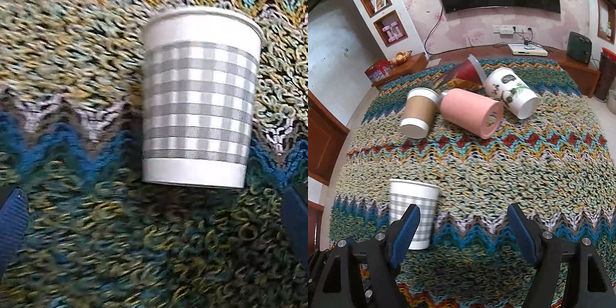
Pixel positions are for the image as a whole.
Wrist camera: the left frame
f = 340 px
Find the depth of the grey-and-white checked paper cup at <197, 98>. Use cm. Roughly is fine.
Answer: 16
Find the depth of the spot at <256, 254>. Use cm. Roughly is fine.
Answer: 20
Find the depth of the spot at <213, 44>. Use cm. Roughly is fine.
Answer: 16
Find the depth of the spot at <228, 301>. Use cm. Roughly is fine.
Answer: 19
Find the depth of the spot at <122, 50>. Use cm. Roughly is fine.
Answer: 22
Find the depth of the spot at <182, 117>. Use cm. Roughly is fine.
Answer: 16
